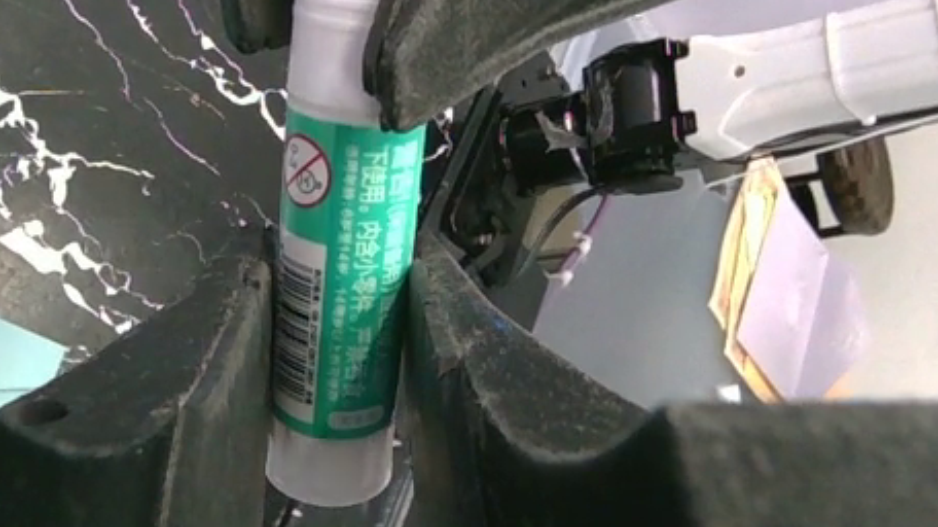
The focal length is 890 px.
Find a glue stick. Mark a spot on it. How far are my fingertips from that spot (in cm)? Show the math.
Where the fingertips would meet: pixel (338, 240), depth ≈ 14.9 cm
Glue stick: pixel (352, 165), depth ≈ 11.7 cm
Ahead = object depth - fingertip depth = 11.7 - 14.9 = -3.2 cm
Right of the fingertips ≈ 0.2 cm
Down from the fingertips ≈ -1.4 cm
Distance = √(ahead² + right² + down²) = √((-3.2)² + 0.2² + (-1.4)²) = 3.5 cm
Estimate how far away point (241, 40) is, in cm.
12.2
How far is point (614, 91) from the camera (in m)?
0.543
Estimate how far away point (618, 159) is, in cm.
54.2
